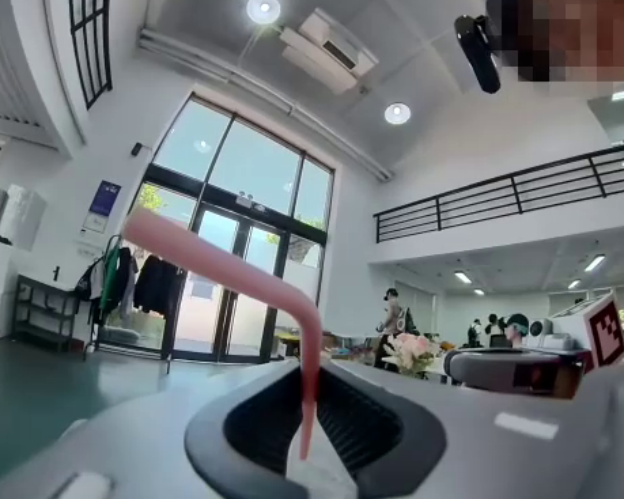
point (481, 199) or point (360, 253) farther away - point (360, 253)
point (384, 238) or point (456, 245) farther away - point (384, 238)
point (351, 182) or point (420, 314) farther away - point (420, 314)
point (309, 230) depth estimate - 4.1m
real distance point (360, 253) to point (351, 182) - 1.7m
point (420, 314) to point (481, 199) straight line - 4.2m
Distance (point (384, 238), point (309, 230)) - 1.9m
